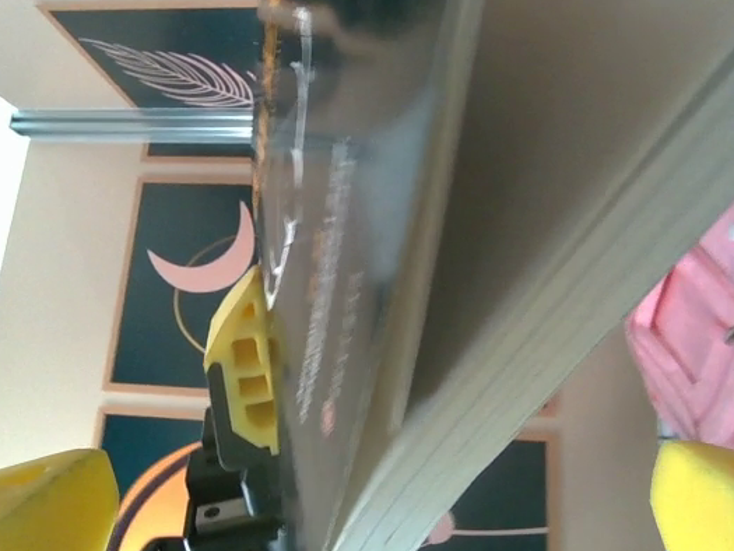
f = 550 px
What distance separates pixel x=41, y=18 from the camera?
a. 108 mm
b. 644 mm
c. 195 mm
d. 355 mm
b.
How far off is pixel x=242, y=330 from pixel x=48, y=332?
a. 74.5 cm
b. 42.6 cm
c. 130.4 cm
a.
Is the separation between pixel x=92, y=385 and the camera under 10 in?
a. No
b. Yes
a.
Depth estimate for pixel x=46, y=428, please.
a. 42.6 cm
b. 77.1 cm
b.
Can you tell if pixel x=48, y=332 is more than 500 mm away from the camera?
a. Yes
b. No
a.
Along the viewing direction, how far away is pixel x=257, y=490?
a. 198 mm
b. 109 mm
a.
